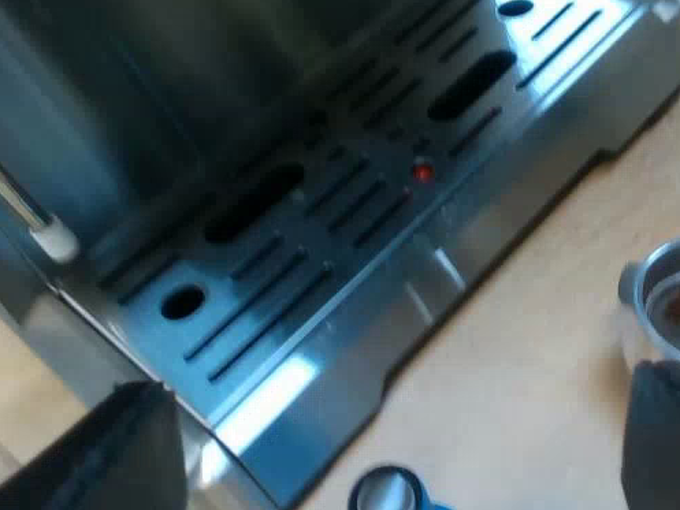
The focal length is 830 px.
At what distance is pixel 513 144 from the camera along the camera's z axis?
356 mm

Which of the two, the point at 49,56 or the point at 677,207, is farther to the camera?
the point at 677,207

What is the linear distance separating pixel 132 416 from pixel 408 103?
0.31 m

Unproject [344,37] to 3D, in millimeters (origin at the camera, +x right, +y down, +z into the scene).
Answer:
(2, -111, 421)

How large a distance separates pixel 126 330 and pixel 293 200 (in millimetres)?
89

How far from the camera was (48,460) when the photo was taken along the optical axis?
0.09m

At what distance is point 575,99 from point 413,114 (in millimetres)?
73

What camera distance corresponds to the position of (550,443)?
12.83 inches

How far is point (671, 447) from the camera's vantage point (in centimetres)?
10.2

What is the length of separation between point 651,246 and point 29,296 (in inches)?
10.82

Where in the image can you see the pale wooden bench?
[547,420]

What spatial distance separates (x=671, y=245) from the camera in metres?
0.29

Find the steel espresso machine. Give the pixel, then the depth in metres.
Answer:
(205,49), 0.368 metres

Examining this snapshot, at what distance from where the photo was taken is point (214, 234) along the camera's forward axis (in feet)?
1.21

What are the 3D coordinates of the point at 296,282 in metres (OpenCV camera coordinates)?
(-0.018, 0.011, 0.336)

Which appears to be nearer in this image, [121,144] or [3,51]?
[3,51]

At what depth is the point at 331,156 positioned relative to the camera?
37.9 cm

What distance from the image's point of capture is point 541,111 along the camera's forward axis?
36.4cm

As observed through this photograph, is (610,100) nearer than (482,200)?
No
